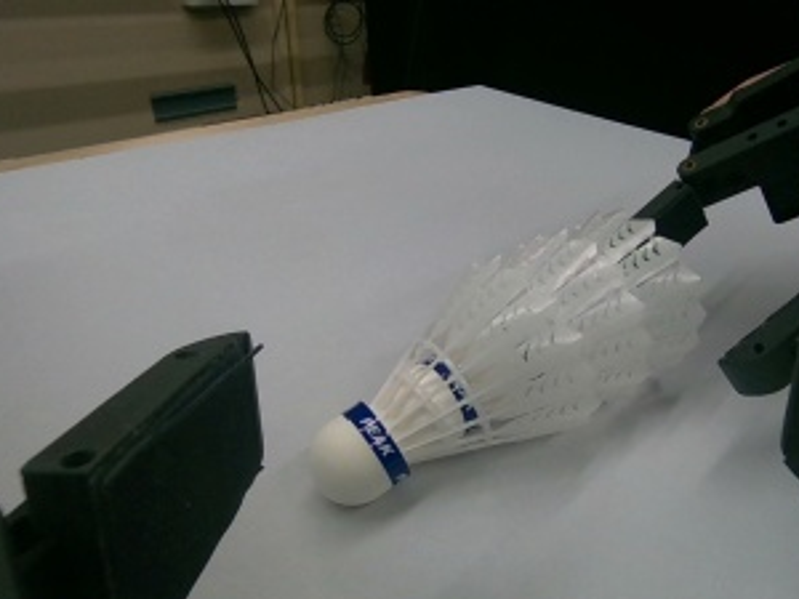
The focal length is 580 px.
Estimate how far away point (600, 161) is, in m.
0.44
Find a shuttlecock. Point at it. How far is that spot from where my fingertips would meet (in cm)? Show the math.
Where the fingertips would meet: pixel (510, 357), depth ≈ 11.4 cm
Shuttlecock: pixel (571, 315), depth ≈ 17.1 cm
Ahead = object depth - fingertip depth = 17.1 - 11.4 = 5.7 cm
Right of the fingertips ≈ 2.3 cm
Down from the fingertips ≈ -0.9 cm
Straight-line distance = sqrt(ahead^2 + right^2 + down^2) = sqrt(5.7^2 + 2.3^2 + (-0.9)^2) = 6.2 cm
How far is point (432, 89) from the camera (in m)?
1.47
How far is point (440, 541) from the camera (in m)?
0.16
